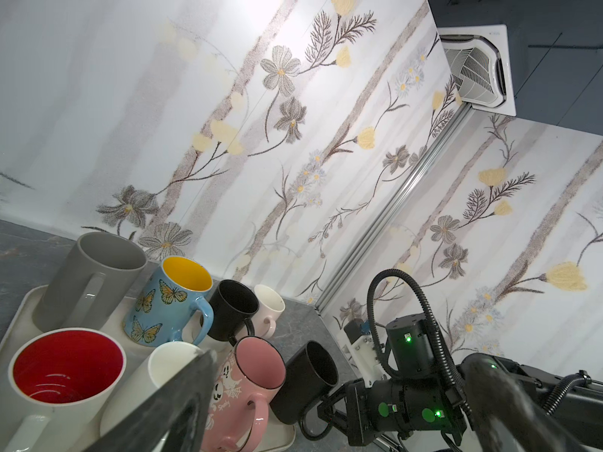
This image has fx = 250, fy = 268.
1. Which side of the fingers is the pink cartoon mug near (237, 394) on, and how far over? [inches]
5.1 in to the left, roughly.
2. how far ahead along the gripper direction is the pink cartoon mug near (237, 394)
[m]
Roughly 0.137 m.
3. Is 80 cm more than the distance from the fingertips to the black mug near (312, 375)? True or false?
true
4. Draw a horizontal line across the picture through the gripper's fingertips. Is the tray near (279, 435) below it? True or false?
True.
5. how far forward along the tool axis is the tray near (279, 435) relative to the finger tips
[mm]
171 mm forward.
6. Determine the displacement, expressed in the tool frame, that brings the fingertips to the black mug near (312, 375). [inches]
It's 1.6 in to the left, 11.6 in down and 7.7 in forward.
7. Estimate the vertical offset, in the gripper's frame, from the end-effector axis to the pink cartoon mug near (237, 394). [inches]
Go 9.4 in down.
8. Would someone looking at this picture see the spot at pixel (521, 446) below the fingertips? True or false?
True.
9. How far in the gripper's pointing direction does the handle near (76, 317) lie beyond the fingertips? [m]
0.157 m along the approach axis.
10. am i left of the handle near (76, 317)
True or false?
false
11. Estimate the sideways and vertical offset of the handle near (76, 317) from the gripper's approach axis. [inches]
The in-plane displacement from the gripper axis to the handle near (76, 317) amounts to 11.9 in to the left and 5.2 in down.
